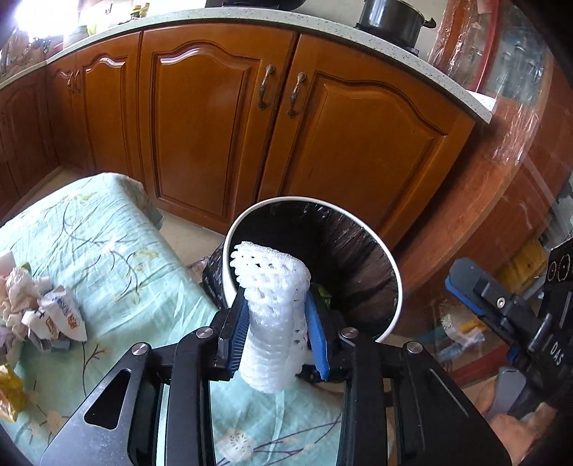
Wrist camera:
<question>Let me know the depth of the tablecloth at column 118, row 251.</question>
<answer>Estimated at 19.3 cm.</answer>
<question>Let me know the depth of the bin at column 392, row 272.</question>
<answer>Estimated at 23.4 cm.</answer>
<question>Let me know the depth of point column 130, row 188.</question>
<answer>Estimated at 30.1 cm.</answer>
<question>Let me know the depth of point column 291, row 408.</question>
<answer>Estimated at 13.7 cm.</answer>
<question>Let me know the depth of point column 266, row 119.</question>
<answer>Estimated at 46.2 cm.</answer>
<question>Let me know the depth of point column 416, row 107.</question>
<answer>Estimated at 34.4 cm.</answer>
